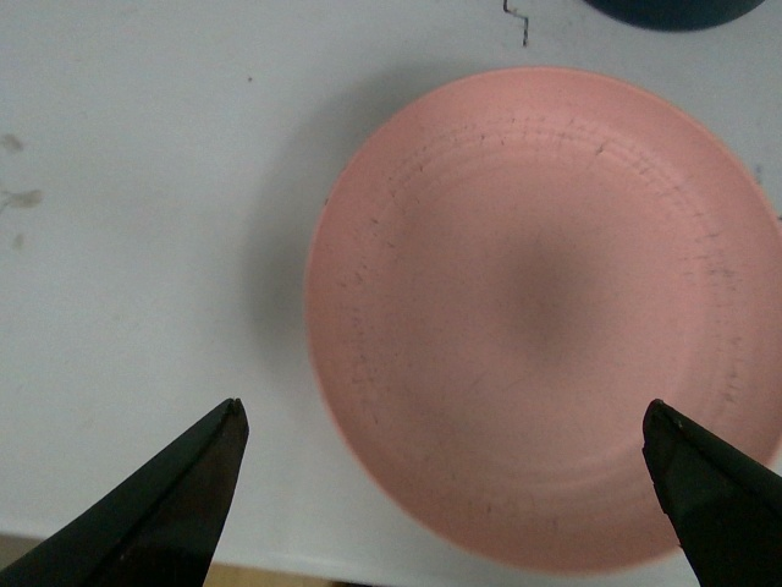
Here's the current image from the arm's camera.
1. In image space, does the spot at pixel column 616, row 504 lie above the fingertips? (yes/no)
No
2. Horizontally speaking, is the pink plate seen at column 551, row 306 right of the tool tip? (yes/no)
Yes
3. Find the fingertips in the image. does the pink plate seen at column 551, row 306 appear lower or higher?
Higher
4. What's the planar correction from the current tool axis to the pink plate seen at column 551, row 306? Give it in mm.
67 mm right; 47 mm down
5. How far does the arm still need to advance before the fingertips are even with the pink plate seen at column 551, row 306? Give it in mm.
About 119 mm
